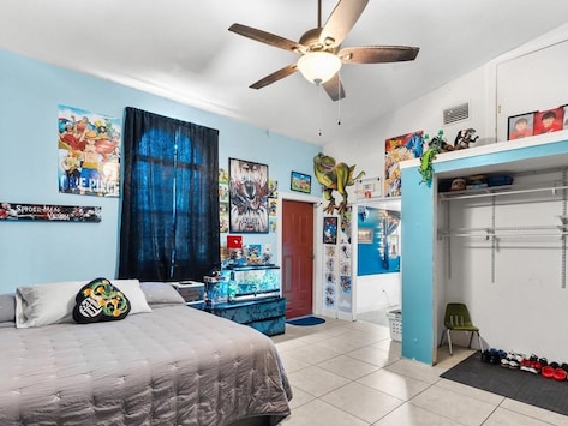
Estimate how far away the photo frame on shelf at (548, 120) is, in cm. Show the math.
Opposite edges: (533, 120), (563, 120)
True size ≈ 29.3 cm
Size in the image = 563 - 533 = 30 px
Focal length ≈ 320 px
Distance = focal length * true size / size in the image = 320 * 29.3 / 30 = 312.5 cm
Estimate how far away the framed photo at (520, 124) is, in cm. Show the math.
Opposite edges: (520, 113), (520, 138)
True size ≈ 25.5 cm
Size in the image = 138 - 113 = 25 px
Distance = focal length * true size / size in the image = 320 * 25.5 / 25 = 326.4 cm
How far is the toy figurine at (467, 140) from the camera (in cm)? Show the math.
Opposite edges: (455, 138), (479, 138)
True size ≈ 25.6 cm
Size in the image = 479 - 455 = 24 px
Distance = focal length * true size / size in the image = 320 * 25.6 / 24 = 341.3 cm
